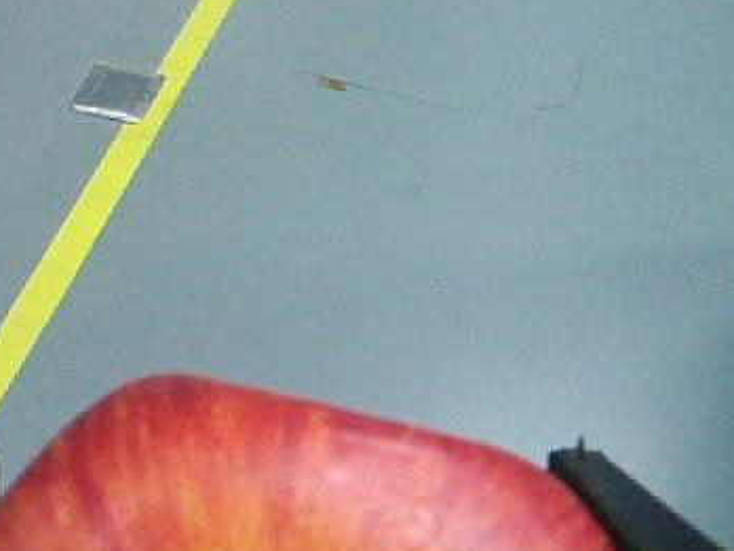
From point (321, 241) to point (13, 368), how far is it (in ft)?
1.455

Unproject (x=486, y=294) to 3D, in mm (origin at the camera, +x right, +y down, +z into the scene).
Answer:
(157, 25, 1398)

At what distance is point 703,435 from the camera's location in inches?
50.49

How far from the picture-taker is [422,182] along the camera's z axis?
59.80 inches

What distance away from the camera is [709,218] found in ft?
4.927

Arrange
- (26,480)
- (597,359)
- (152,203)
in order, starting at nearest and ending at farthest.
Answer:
(26,480) < (597,359) < (152,203)

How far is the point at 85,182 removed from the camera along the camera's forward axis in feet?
4.888

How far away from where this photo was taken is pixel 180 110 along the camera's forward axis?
159.2cm

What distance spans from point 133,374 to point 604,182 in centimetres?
72.5

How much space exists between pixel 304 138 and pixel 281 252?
0.741 feet

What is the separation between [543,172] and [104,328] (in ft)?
2.197

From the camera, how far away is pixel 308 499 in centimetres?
9.7

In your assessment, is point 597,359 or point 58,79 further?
point 58,79

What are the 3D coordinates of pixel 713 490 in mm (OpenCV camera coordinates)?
(393, 245, 1239)

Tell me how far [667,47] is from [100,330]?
3.334ft

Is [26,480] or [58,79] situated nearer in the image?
[26,480]

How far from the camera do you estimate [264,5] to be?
1763 mm

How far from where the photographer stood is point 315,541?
0.095 m

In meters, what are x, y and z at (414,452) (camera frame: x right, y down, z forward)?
(0.005, 0.017, 0.103)

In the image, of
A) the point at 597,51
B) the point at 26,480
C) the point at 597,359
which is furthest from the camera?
the point at 597,51

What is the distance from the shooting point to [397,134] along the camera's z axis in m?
1.581

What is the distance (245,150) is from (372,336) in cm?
38.1
